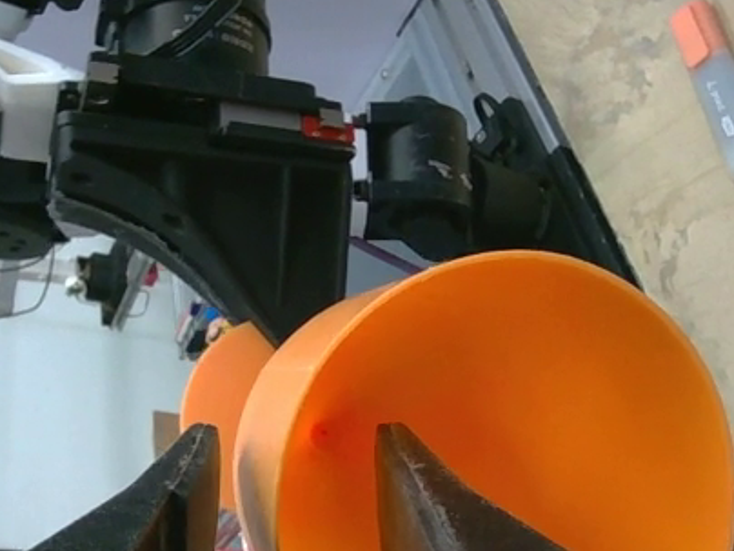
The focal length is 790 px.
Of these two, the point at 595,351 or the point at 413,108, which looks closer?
the point at 595,351

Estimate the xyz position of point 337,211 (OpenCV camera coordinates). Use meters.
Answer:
(-0.011, -0.022, 0.284)

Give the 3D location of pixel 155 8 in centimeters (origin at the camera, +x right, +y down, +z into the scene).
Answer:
(-7.5, -9.4, 28.1)

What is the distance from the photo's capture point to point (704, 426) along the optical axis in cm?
17.3

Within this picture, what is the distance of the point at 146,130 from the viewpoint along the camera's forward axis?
257 mm

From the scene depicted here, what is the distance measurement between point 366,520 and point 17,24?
241mm

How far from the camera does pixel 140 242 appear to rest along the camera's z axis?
28.7 cm

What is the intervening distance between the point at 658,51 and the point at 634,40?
0.023m

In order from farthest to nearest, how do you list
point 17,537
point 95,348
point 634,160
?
point 95,348 > point 17,537 > point 634,160

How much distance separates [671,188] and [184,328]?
38.75 inches

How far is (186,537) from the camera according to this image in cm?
9.1

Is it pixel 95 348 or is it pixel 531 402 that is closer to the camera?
pixel 531 402

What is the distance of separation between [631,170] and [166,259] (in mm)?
337

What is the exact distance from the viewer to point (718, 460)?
0.172 m

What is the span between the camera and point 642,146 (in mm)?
514

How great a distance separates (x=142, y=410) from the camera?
284.3 centimetres

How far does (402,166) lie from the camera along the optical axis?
47.9 cm

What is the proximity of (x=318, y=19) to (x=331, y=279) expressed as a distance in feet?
1.765

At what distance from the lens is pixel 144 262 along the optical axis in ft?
5.298

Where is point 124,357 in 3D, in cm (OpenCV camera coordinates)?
(-92.4, 31.0, 292.6)

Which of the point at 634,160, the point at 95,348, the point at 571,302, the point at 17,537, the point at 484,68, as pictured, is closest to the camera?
the point at 571,302

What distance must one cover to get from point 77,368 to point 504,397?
2855 millimetres

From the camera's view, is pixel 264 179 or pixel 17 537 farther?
pixel 17 537
